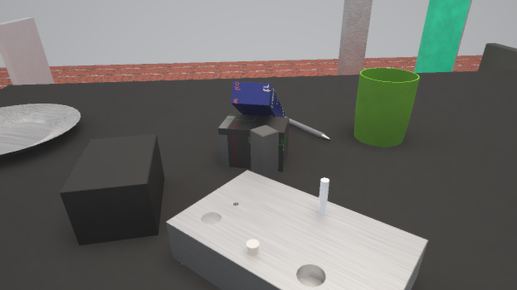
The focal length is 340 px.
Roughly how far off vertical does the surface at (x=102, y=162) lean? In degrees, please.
about 90°
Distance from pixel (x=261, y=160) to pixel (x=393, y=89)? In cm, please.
about 20 cm
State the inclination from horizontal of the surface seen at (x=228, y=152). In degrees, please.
about 90°
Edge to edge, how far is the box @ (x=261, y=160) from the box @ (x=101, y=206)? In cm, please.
about 10 cm
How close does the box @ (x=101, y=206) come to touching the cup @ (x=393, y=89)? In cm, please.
about 26 cm
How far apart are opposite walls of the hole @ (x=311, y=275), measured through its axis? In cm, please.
about 2 cm
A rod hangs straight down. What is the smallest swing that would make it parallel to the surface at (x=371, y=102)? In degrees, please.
about 1°
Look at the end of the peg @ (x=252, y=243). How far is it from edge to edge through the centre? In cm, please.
about 1 cm
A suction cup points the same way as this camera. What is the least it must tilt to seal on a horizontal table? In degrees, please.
about 64°
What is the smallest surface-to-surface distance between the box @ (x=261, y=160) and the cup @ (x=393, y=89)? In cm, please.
about 16 cm
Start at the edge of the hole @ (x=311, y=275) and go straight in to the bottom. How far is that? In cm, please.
about 1 cm
